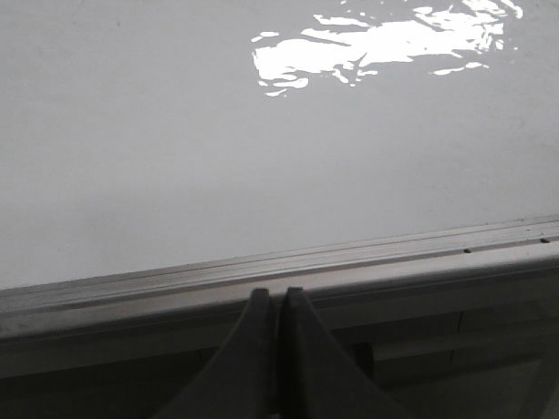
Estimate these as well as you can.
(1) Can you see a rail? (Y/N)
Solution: Y
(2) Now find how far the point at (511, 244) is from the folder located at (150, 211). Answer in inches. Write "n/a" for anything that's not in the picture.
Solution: n/a
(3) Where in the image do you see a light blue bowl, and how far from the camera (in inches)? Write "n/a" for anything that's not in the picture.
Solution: n/a
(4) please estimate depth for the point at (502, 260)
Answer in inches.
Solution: 7.1 in
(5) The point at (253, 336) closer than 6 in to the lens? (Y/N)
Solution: Y
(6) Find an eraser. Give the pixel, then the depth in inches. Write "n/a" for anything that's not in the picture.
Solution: n/a
